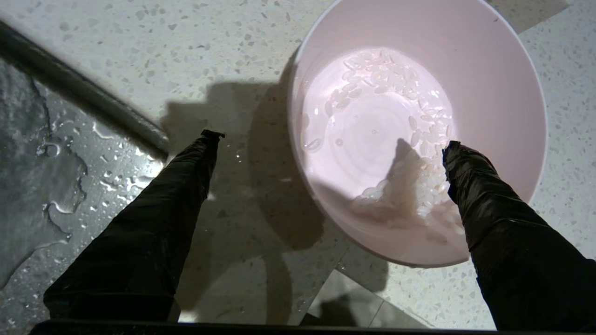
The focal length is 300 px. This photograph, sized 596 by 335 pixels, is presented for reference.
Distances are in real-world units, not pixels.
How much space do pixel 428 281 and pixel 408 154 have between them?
7.3 centimetres

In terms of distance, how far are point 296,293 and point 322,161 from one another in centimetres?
6.7

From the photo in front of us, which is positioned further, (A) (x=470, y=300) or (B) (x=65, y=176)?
(A) (x=470, y=300)

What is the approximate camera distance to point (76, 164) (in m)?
0.128

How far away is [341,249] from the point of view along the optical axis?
0.520ft

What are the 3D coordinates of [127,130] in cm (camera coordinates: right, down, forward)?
(-7.6, -1.8, 13.5)

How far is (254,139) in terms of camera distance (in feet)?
0.493

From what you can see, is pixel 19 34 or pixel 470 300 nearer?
pixel 19 34

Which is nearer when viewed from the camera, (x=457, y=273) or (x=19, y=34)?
(x=19, y=34)

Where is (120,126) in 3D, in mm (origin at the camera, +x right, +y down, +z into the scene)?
(-79, -20, 134)

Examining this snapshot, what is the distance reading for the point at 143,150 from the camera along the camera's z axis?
0.446ft

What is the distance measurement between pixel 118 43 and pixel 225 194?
84 millimetres

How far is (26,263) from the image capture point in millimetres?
122

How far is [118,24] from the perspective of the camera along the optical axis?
137 millimetres

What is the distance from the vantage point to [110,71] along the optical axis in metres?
0.134

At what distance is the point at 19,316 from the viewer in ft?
0.393

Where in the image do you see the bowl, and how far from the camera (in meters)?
(489, 93), 0.148 meters

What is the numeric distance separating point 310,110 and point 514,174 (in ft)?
0.328
